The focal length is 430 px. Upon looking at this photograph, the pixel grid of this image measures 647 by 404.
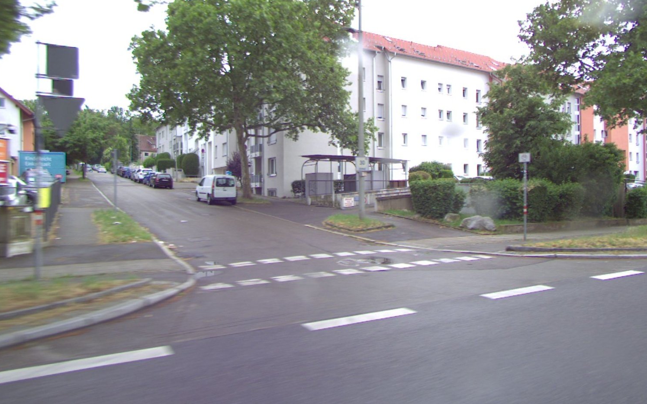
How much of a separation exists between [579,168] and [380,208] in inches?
378

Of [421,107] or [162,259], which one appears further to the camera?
[421,107]

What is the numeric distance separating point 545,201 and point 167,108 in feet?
76.6

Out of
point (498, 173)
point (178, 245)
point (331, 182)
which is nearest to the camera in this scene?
point (178, 245)

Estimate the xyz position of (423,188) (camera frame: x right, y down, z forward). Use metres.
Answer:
(4.53, -0.58, 19.51)

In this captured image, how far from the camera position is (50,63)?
7724 millimetres

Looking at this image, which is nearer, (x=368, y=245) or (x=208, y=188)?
(x=368, y=245)

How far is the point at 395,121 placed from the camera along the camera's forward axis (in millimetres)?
41364

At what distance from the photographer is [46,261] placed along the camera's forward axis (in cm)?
937

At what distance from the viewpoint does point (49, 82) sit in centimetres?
773

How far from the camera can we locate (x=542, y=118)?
22.3 metres

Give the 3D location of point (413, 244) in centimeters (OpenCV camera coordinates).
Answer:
(273, 123, 1307)

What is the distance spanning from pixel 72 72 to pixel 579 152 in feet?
70.2

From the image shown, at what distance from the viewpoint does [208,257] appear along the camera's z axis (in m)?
10.6

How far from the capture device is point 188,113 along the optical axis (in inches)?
1055

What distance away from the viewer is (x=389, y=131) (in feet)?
134

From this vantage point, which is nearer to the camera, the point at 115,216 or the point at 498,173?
the point at 115,216

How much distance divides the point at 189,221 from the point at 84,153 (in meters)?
41.2

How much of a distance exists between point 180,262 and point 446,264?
232 inches

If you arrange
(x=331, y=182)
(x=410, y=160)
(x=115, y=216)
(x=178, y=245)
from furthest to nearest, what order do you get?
(x=410, y=160)
(x=331, y=182)
(x=115, y=216)
(x=178, y=245)

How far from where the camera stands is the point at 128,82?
28511 mm

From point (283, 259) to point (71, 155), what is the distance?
56.7 meters

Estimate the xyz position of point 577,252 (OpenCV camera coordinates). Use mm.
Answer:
(6183, 1171, 10546)
